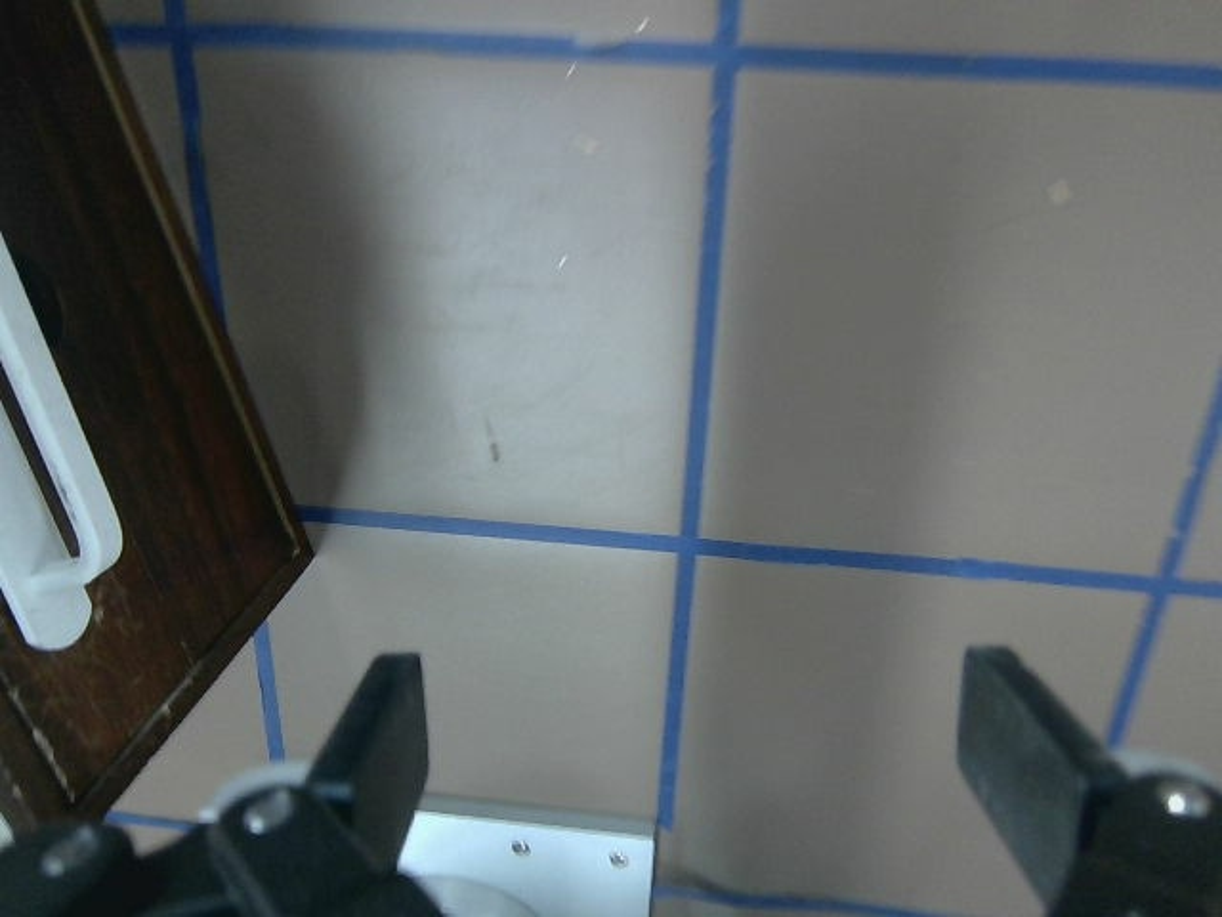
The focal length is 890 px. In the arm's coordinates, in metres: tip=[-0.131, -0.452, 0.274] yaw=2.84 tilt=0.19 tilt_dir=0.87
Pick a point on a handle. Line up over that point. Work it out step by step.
Handle: at (44, 581)
Spot straight below the gripper: (708, 315)
Offset right in the picture ≈ -0.215 m
Offset up in the picture ≈ -0.049 m
Picture right, in the arm's axes = (cos(yaw), sin(yaw)) = (cos(2.84), sin(2.84)) = (-0.955, 0.297)
Picture up, in the arm's axes = (-sin(yaw), cos(yaw)) = (-0.297, -0.955)
Move = offset right × picture right + offset up × picture up = -0.215 × (-0.955, 0.297) + (-0.049) × (-0.297, -0.955) = (0.220, -0.017) m
Goal = tip + move = (-0.131, -0.452) + (0.220, -0.017) = (0.089, -0.469) m
Distance to move = √(0.220² + (-0.017)²) = 0.221 m
Already lined up (within 0.02 m)? 0.221 ≥ 0.02, so no
